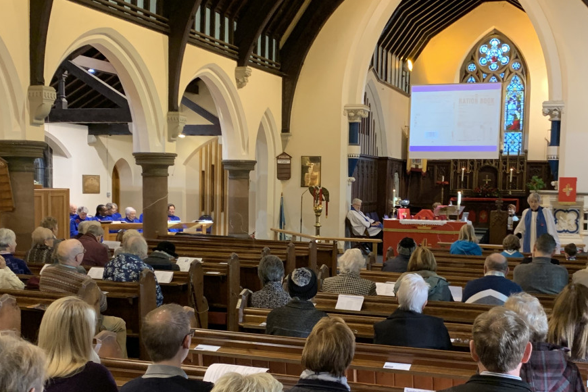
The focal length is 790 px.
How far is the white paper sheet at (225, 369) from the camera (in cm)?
351.4
